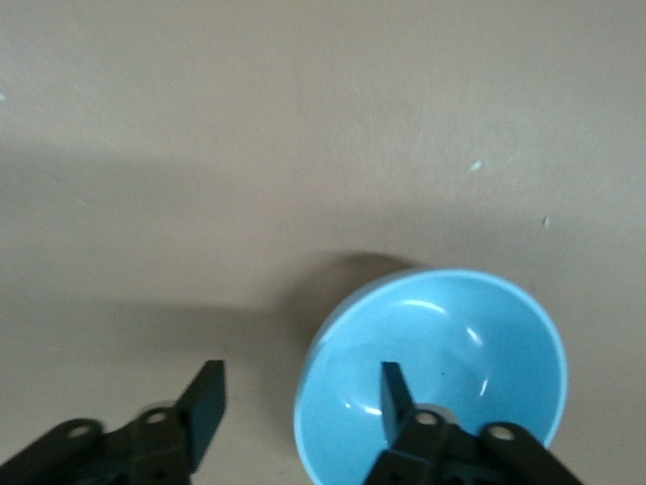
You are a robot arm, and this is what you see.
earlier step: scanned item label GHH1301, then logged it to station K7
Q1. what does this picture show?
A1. it shows a robot gripper's black fingers at a light blue bowl on a plain beige-grey surface.

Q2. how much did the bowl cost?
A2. can't tell from the photo

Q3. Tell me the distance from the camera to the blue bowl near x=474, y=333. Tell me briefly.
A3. The blue bowl near x=474, y=333 sits about 21.0 cm away.

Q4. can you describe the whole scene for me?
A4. a shiny light blue bowl sits on a plain beige-grey surface, with soft shadows falling to its left. two black gripper fingers reach in from the bottom edge, and one of them overlaps the bowl. there are a few tiny pale specks on the surface but not much else.

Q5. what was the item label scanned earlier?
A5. the scanned item label was GHH1301.

